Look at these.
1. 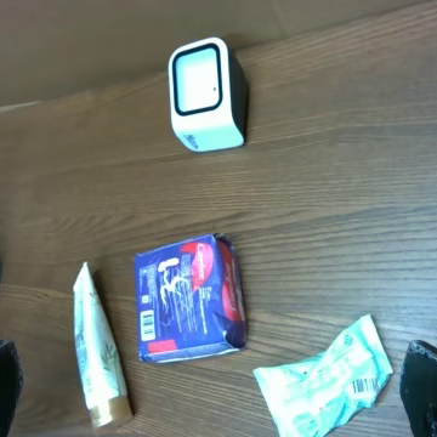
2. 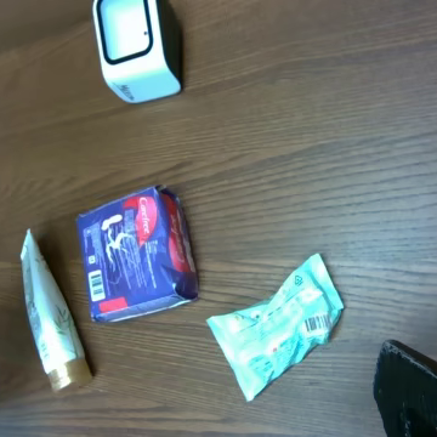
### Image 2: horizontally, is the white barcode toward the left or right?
left

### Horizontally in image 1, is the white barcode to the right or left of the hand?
left

